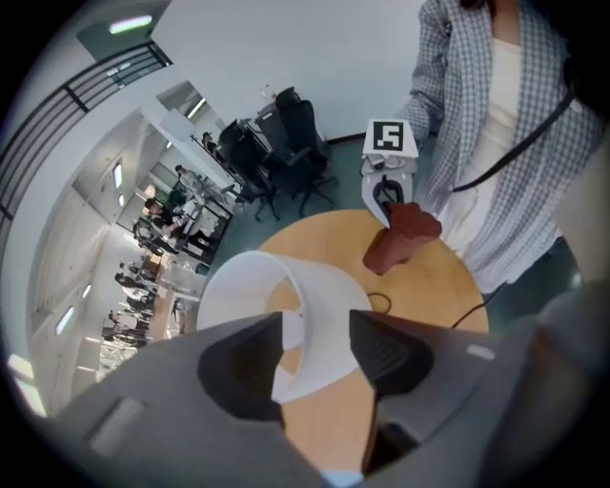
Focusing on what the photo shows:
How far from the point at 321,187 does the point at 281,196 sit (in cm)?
58.1

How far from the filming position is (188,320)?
79.59 inches

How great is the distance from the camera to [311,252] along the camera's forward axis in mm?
531

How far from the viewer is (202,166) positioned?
5.650 feet

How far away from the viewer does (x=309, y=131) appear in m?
1.061

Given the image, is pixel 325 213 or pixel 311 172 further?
pixel 311 172

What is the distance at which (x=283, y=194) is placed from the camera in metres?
1.938

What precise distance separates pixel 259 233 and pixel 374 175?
177.3cm

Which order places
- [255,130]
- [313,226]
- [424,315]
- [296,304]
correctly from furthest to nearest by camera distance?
1. [255,130]
2. [313,226]
3. [296,304]
4. [424,315]

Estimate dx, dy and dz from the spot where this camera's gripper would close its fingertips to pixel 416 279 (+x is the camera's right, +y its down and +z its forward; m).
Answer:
(0.294, 0.053, 0.237)

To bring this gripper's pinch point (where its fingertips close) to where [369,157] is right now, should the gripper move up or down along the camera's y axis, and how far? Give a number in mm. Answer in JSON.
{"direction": "up", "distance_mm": 199}

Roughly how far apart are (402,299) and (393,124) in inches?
16.11

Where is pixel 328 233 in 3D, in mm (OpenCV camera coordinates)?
(67, -36, 536)

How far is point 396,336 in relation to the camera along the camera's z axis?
7.3cm

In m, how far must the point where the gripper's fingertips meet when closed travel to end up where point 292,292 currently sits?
0.403

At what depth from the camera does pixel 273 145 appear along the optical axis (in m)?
1.578

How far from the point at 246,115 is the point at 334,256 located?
97.29 inches

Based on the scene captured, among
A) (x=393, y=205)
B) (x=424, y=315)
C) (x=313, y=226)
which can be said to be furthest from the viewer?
(x=313, y=226)

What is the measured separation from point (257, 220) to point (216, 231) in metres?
0.998

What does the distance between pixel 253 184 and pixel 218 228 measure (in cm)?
145.3

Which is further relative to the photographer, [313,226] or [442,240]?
[313,226]

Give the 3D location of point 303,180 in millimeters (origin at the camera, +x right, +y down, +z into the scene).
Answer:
(-68, -599, 1319)

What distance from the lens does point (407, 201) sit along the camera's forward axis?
0.228 metres

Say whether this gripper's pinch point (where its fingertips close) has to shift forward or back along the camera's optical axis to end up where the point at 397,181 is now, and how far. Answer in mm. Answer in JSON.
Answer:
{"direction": "forward", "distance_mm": 115}

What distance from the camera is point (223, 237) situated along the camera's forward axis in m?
2.213

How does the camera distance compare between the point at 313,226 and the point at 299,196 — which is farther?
the point at 299,196

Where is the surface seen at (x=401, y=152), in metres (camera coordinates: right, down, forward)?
(0.148, -0.146, 0.189)
